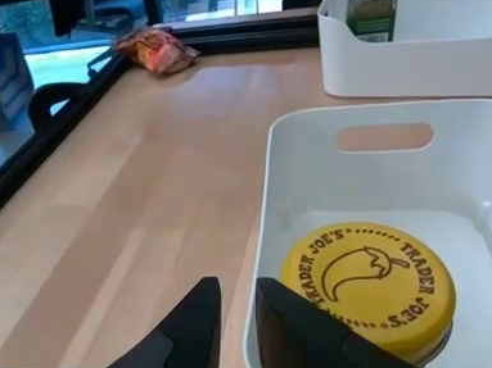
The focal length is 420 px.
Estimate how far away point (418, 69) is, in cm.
38.6
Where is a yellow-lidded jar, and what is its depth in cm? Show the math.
Location: (370, 275)
Opposite edges: (307, 236), (449, 325)
Size in pixels = sqrt((449 - 307)**2 + (325 - 236)**2) = 168 px
Actual size ~ 4.7 cm
Depth = focal length * actual size / size in pixels = 420 * 4.7 / 168 = 11.8 cm
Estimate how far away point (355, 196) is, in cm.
29.0
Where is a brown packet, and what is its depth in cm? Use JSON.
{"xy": [150, 46], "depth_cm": 58.5}
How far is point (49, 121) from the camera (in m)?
0.49
